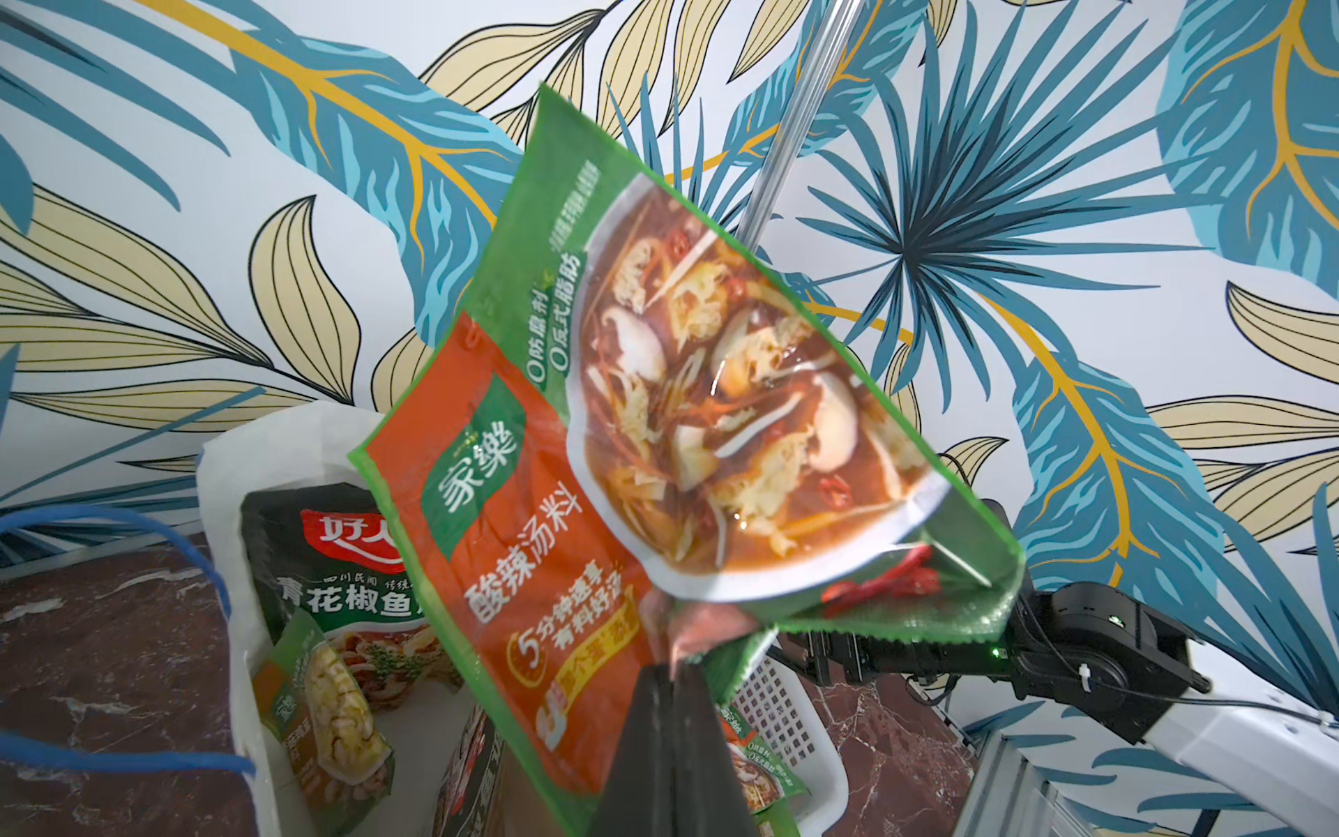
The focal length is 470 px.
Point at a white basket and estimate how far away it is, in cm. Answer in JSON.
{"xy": [774, 702], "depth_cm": 51.6}
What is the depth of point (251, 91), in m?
0.365
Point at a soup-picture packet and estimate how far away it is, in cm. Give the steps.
Position in the image: (639, 431)
Edges: (446, 647), (819, 320)
Span in pixels = √((819 − 446)² + (647 − 320)²) = 496 px
True span ≈ 12.5 cm
Distance from the camera = focal length × true span ÷ span in pixels = 470 × 12.5 ÷ 496 = 11.8 cm
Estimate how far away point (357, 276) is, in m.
0.492
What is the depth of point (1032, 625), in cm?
33.0
